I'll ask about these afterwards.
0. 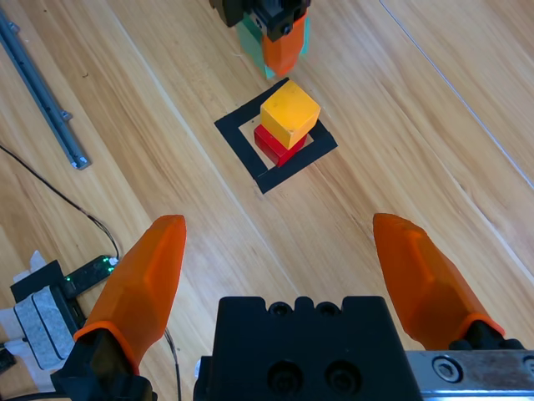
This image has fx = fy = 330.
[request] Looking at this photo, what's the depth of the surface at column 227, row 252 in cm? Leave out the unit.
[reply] 35.4
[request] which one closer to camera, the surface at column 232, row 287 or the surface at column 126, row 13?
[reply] surface at column 232, row 287
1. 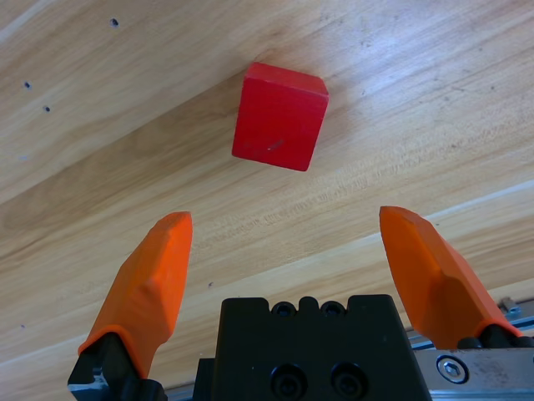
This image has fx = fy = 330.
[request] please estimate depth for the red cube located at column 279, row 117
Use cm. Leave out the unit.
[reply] 15.3
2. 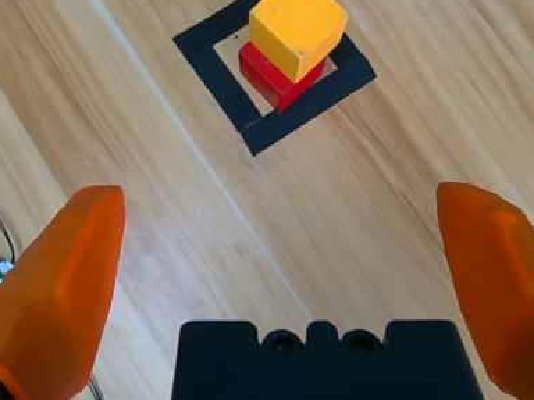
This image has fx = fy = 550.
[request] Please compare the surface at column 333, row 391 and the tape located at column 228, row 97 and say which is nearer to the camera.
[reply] surface at column 333, row 391
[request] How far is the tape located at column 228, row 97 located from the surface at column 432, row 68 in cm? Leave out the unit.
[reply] 14.3
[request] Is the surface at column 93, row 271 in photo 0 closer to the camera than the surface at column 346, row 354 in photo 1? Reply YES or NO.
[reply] NO
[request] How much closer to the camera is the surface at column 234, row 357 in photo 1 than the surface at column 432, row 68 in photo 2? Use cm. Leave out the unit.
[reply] 30.8
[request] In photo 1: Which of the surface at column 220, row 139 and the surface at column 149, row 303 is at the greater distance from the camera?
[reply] surface at column 220, row 139
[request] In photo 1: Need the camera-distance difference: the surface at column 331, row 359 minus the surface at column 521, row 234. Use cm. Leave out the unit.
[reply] -16.4
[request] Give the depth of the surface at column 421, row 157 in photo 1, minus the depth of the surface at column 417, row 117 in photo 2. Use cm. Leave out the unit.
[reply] -16.7
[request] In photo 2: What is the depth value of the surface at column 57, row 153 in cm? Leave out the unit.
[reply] 36.5
